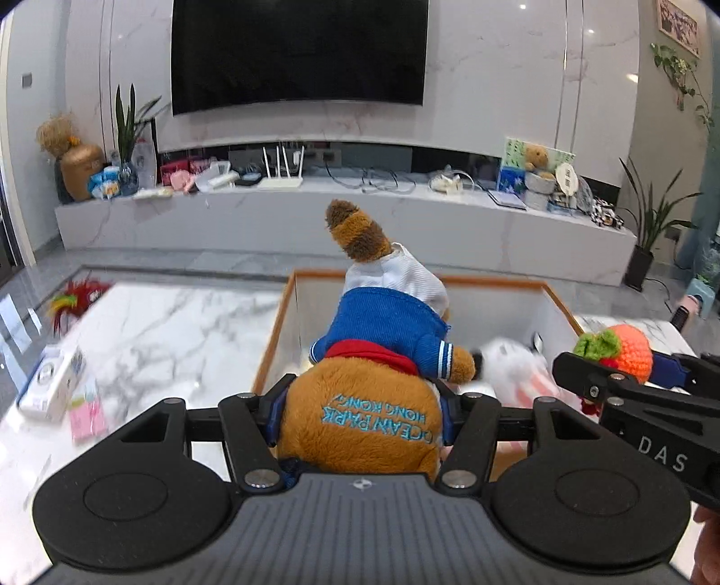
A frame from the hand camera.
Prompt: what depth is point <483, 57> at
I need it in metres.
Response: 1.159 metres

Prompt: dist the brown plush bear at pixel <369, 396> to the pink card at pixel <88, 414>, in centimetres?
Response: 39.3 centimetres

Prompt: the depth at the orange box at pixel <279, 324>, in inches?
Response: 11.2 inches

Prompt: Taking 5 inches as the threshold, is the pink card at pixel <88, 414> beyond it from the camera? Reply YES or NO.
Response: YES

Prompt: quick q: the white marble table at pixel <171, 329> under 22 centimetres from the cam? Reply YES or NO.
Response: NO

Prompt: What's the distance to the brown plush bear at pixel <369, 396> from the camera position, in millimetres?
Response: 104 millimetres

